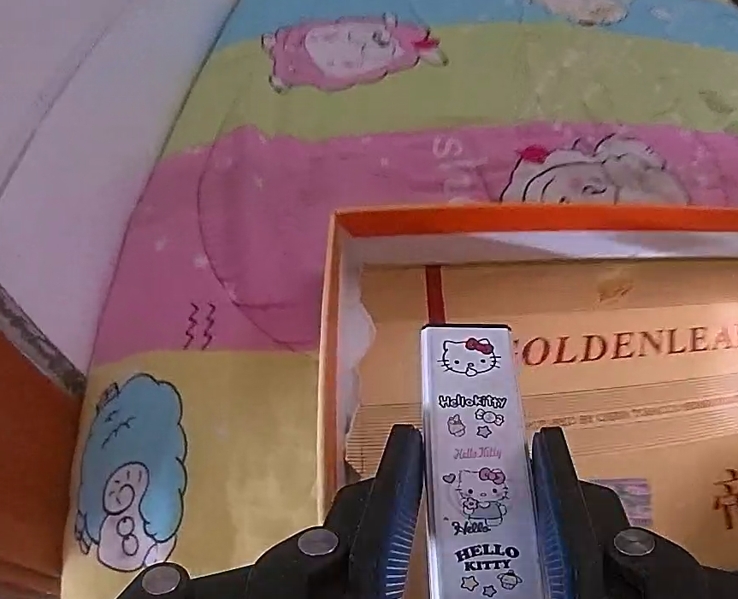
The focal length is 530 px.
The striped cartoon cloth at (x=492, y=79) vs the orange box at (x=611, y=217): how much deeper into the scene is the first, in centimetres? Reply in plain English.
Roughly 10.8 centimeters farther from the camera.
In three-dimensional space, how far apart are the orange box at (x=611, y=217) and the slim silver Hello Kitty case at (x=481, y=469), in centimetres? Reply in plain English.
Roughly 12.2 centimeters in a straight line.
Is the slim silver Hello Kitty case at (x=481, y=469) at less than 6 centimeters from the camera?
no
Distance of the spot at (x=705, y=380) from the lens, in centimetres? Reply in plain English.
Its depth is about 16.9 centimeters.
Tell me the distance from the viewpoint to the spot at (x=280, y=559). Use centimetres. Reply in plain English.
7.8 centimeters from the camera.
